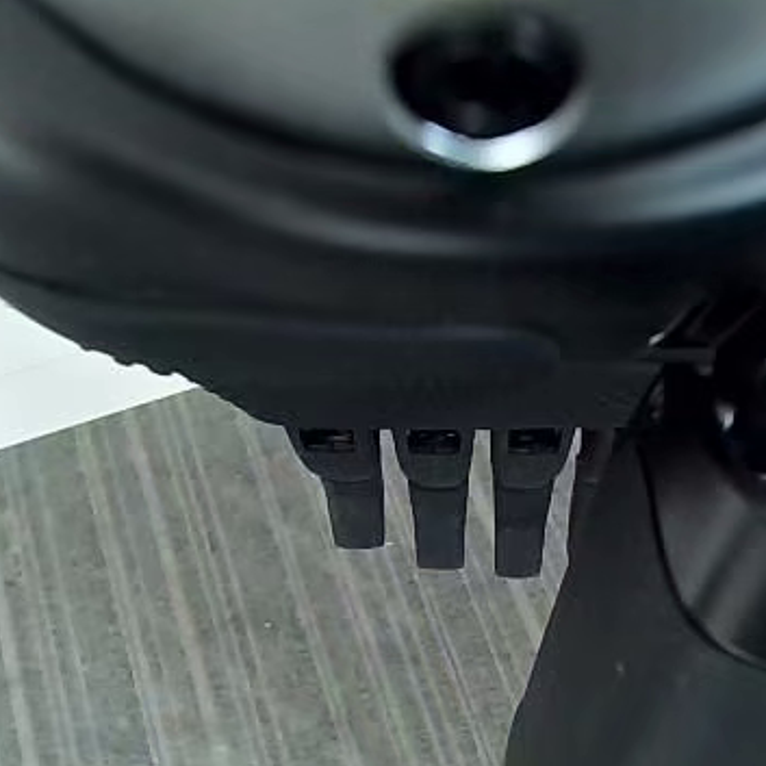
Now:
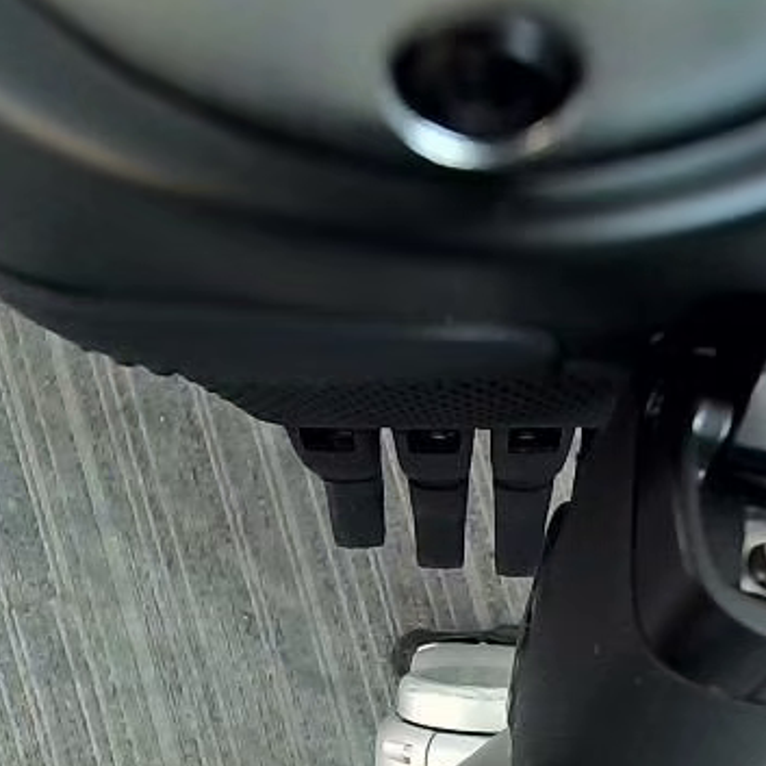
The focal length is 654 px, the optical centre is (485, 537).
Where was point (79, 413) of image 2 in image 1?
[190, 627]
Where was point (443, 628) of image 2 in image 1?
out of view
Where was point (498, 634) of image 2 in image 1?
out of view
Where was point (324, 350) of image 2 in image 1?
on the gripper
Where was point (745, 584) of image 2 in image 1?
moved
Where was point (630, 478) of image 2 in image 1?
on the gripper
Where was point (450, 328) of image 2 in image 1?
on the gripper
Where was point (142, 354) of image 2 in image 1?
on the gripper
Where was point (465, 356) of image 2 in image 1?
on the gripper
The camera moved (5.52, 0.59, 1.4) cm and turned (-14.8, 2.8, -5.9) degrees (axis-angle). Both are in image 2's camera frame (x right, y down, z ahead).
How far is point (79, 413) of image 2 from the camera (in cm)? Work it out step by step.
Match in image 1: (190, 627)
Lens distortion: small
Corrected for the turn = (190, 627) rotated by (14.8, -2.8, 5.9) degrees = (150, 424)
Disparity in x = 150 - 79 = 71 px
Pixels from centre = 150 - 485 = -335 px
Depth = (focal length * move right - pixels from centre * move ahead) / disparity = (654 * 5.52 - (-335) * 1.4) / 71 = (3610.08 - (-469)) / 71 = 4079.08 / 71 = 57.5 cm
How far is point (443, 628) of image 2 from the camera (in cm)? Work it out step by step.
Match in image 1: out of view, so can't triangulate
Depth by eye ~ 60.0 cm
